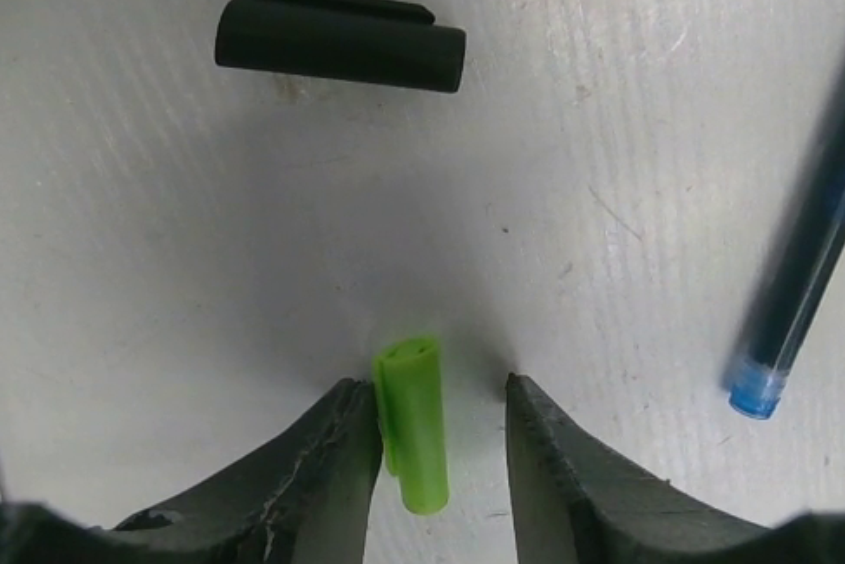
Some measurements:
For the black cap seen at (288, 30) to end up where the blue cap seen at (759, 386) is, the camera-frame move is 9.3 cm right, 6.3 cm down and 3.2 cm forward.
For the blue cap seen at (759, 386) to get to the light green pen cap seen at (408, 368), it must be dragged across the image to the left.
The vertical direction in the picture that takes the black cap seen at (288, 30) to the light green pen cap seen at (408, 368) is down.
